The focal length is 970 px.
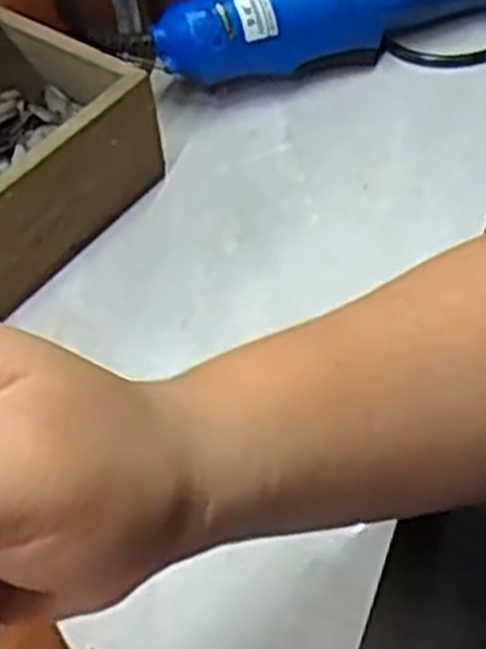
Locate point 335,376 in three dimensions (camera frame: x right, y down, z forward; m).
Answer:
(0.023, 0.012, 0.237)

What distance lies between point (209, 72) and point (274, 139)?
1.88 inches

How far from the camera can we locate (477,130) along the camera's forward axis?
47.3 cm

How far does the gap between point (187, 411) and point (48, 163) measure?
8.84 inches

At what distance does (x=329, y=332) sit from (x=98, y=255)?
0.21 meters

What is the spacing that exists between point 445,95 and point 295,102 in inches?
3.09

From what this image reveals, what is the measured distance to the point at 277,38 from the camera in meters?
0.48

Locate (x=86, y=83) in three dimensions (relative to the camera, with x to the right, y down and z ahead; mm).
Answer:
(-73, -113, 452)

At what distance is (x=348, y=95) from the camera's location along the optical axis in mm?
503

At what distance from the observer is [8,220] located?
39.8 centimetres

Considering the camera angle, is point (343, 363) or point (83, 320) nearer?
point (343, 363)

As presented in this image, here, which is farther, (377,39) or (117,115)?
(377,39)

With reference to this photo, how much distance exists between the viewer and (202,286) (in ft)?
1.43

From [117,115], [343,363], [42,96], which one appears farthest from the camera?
[42,96]

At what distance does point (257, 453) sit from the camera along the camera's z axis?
0.22 metres

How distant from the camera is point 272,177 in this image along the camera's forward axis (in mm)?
472

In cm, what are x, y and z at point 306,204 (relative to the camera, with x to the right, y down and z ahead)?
(3.0, -5.7, 45.8)

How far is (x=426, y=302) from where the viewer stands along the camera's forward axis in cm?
26.9

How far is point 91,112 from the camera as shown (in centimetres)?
41.6

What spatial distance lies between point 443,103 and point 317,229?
0.11 metres

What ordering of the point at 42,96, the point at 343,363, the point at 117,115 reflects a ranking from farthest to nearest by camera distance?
the point at 42,96 > the point at 117,115 > the point at 343,363

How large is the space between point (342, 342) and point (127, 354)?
18.6cm
